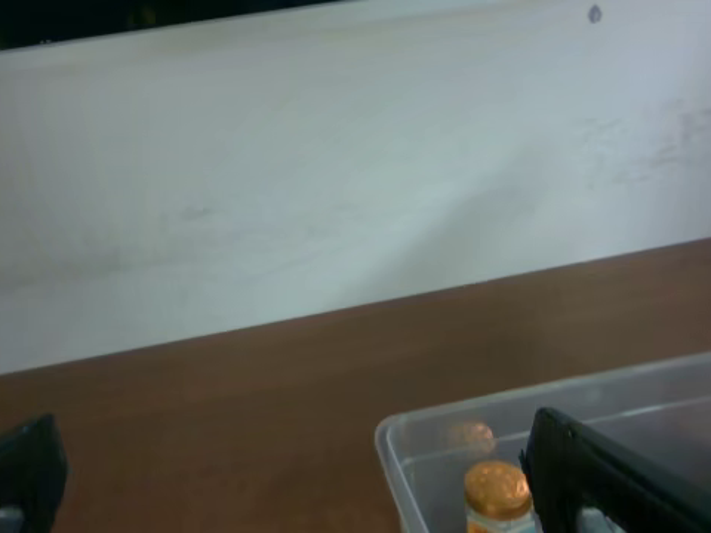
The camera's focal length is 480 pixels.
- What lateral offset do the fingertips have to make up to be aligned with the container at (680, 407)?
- The arm's lateral step to align the jaws with the container at (680, 407) is 26.2 cm right.
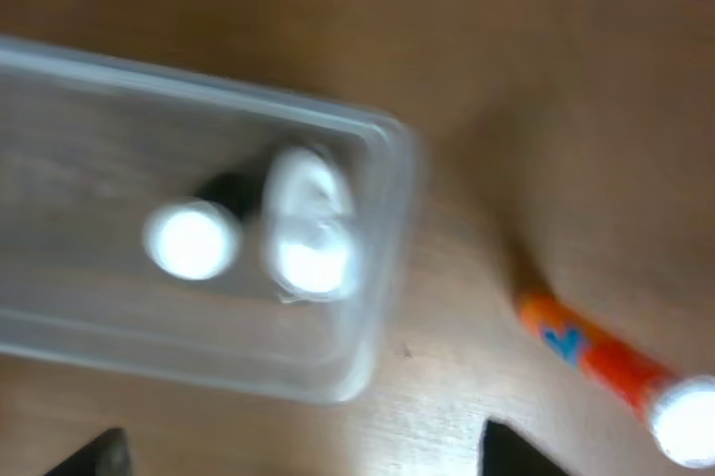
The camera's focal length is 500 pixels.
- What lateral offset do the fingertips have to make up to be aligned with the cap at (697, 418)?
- The arm's lateral step to align the jaws with the cap at (697, 418) is 16.5 cm right.
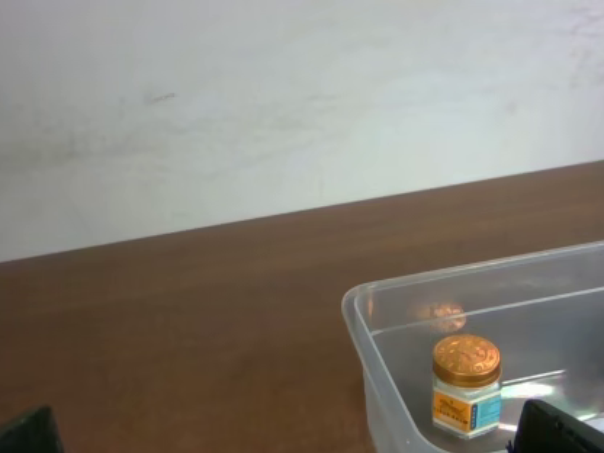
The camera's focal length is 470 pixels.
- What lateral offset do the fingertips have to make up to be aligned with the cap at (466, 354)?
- The arm's lateral step to align the jaws with the cap at (466, 354) is 10.5 cm right.
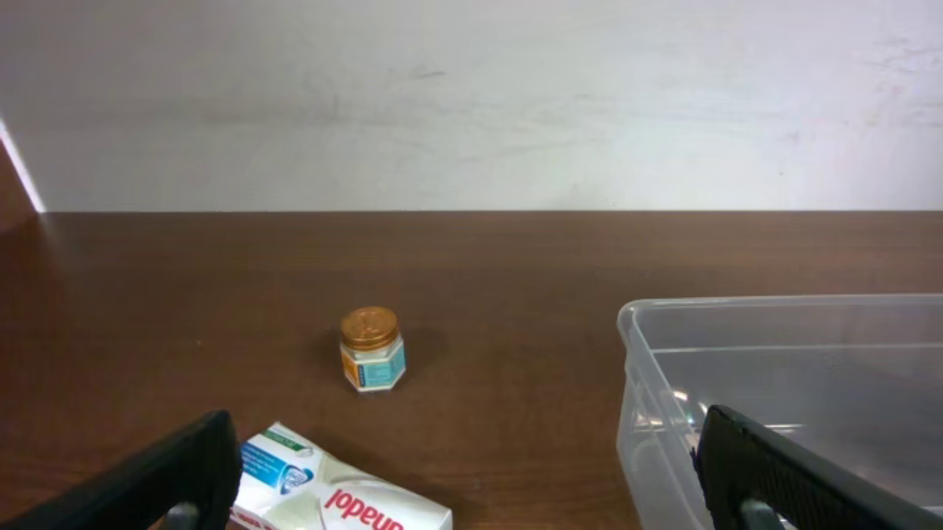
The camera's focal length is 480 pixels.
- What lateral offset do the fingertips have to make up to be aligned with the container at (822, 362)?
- The arm's lateral step to align the jaws with the container at (822, 362) is 21.3 cm right.
